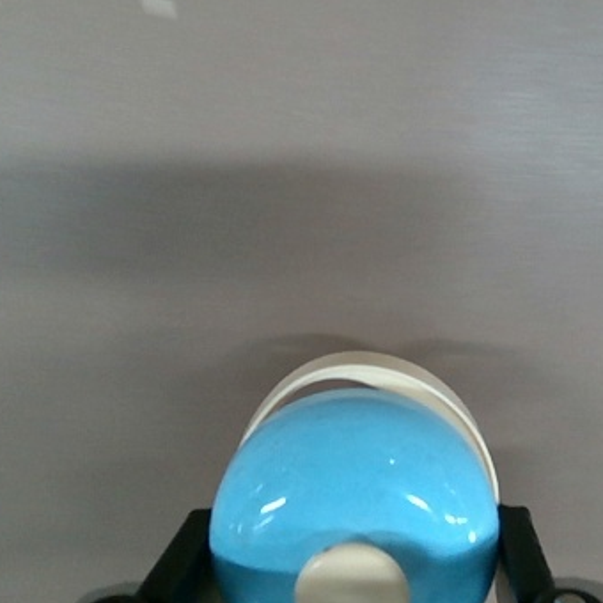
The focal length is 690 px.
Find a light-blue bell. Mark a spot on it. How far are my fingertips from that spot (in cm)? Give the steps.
Where the fingertips would meet: at (357, 536), depth ≈ 16.4 cm
Light-blue bell: at (353, 522), depth ≈ 12.0 cm
Forward = object depth - fingertip depth = 12.0 - 16.4 = -4.4 cm
Right of the fingertips ≈ 0.2 cm
Down from the fingertips ≈ -1.9 cm
Distance = sqrt(forward^2 + right^2 + down^2) = sqrt((-4.4)^2 + 0.2^2 + (-1.9)^2) = 4.8 cm
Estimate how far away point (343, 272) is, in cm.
18.1
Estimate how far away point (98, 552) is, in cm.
19.4
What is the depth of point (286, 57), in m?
0.173
